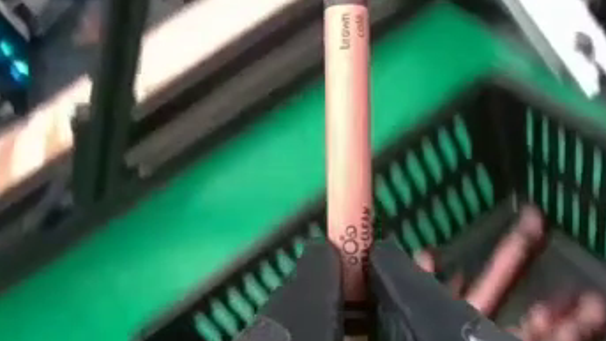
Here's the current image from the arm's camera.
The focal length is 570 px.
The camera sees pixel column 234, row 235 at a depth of twenty-seven centimetres.
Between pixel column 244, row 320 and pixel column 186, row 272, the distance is eight centimetres.
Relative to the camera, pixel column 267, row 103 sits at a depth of thirty-two centimetres.
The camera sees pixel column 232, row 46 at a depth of thirty-five centimetres.
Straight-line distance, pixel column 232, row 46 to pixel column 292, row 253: nineteen centimetres.
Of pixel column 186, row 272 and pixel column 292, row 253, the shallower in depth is pixel column 292, row 253.
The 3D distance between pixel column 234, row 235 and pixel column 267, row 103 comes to eight centimetres.
